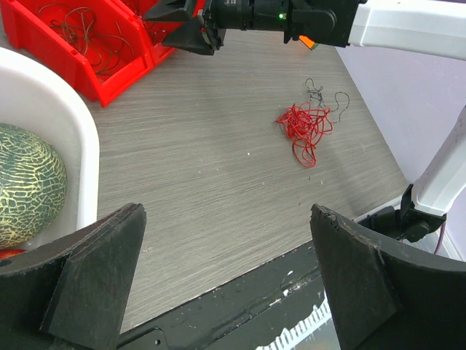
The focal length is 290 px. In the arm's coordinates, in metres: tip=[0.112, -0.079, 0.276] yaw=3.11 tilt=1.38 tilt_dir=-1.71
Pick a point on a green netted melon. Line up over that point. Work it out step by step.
Green netted melon: at (33, 173)
Going straight down, the gripper lands at: (126, 276)
Offset right in the image ≈ -0.111 m
Offset up in the image ≈ 0.065 m
Image right, in the arm's axes = (cos(yaw), sin(yaw)) = (cos(3.11), sin(3.11)) = (-1.000, 0.032)
Image up, in the arm's axes = (-sin(yaw), cos(yaw)) = (-0.032, -1.000)
Move = offset right * image right + offset up * image up = -0.111 * (-1.000, 0.032) + 0.065 * (-0.032, -1.000) = (0.109, -0.069) m
Goal = tip + move = (0.112, -0.079) + (0.109, -0.069) = (0.221, -0.148) m
Length of the move = sqrt(0.109^2 + (-0.069)^2) = 0.129 m
Lined up to begin with (within 0.02 m)? 0.129 >= 0.02, so no
